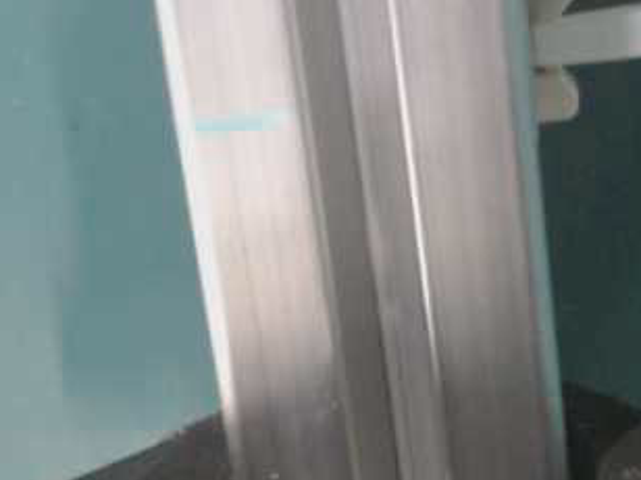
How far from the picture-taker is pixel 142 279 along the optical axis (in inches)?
6.82

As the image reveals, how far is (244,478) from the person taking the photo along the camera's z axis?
112 mm

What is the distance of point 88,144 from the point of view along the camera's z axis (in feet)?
0.559

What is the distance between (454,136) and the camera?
10.6cm

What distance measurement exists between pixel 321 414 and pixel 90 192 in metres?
0.070

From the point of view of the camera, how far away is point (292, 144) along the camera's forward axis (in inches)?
4.21

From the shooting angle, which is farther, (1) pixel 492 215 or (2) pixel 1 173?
(2) pixel 1 173

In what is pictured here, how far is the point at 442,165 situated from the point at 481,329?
1.4 cm

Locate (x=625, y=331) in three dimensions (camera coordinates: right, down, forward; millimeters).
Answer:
(38, 11, 168)

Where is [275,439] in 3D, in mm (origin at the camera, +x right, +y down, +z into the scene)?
(-4, 16, 111)

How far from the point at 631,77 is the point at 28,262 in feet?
0.257

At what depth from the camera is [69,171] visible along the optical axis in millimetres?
171

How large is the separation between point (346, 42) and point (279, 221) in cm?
1.5

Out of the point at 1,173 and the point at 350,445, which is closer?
the point at 350,445

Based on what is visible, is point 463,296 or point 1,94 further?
point 1,94

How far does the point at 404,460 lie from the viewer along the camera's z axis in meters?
0.111

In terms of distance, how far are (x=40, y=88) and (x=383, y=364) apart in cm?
7.6

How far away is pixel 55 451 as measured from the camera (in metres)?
0.179

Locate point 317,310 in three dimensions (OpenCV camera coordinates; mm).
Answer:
(0, 6, 109)

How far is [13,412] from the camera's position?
179 mm
